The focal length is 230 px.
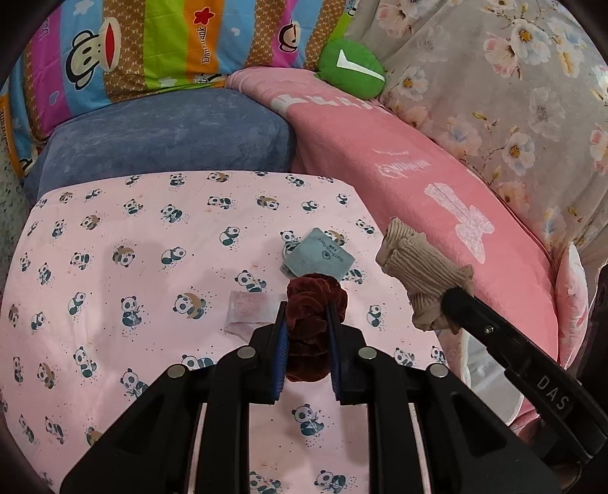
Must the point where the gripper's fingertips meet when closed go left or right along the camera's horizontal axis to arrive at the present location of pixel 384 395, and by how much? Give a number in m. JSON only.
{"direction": "right", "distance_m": 0.022}

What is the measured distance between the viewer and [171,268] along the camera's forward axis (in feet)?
0.79

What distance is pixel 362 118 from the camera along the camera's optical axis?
665 millimetres

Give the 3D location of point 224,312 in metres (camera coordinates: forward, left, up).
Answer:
(0.232, 0.091, -0.068)

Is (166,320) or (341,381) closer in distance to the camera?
(341,381)

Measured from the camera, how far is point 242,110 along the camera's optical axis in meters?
0.58

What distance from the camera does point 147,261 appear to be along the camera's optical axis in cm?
23.2

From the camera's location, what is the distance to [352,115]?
2.144ft

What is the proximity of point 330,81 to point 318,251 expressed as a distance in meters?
0.98

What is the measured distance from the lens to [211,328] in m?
0.22

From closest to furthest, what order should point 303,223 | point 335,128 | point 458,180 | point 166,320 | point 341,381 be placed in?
1. point 341,381
2. point 166,320
3. point 303,223
4. point 335,128
5. point 458,180

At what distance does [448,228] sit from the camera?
1.359 ft

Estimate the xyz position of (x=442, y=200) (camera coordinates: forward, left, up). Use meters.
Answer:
(0.487, -0.319, 0.117)

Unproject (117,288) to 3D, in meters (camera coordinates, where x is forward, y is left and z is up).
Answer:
(0.198, 0.218, -0.045)

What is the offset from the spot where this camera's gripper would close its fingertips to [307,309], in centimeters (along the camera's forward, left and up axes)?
(-2.0, 0.1, 0.6)

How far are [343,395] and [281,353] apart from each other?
0.03m

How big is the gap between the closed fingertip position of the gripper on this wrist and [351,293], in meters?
0.18

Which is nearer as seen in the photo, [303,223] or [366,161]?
[303,223]

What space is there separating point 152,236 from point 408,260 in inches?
11.39

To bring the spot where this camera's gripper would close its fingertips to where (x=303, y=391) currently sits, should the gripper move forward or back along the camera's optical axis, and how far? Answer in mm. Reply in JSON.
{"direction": "forward", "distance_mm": 76}

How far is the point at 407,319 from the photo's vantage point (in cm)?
30.2

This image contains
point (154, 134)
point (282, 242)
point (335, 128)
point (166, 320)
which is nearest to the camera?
point (166, 320)

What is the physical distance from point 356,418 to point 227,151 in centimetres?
58.4

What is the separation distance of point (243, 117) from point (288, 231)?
0.44 meters

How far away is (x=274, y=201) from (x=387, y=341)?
263 millimetres

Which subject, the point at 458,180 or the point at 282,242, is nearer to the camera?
the point at 282,242

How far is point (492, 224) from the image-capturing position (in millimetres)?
545
